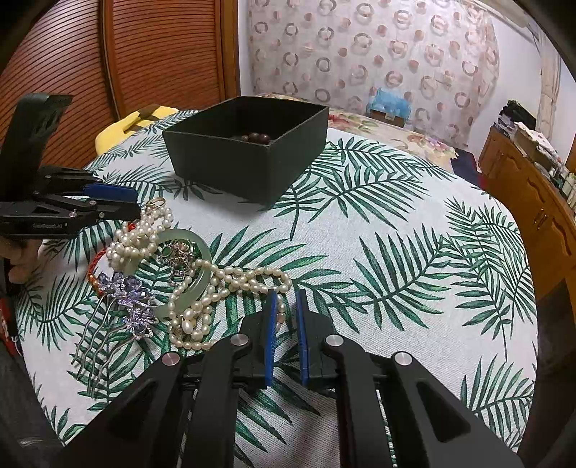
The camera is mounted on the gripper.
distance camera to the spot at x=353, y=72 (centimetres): 145.7
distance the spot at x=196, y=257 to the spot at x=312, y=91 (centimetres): 217.2
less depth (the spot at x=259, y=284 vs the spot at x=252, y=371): spot at x=252, y=371
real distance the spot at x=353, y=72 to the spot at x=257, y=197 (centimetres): 202.9
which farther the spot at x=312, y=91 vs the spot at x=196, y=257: spot at x=312, y=91
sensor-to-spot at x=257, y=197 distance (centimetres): 18.0
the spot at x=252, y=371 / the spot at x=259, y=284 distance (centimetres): 7.0
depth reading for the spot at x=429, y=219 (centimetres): 17.8
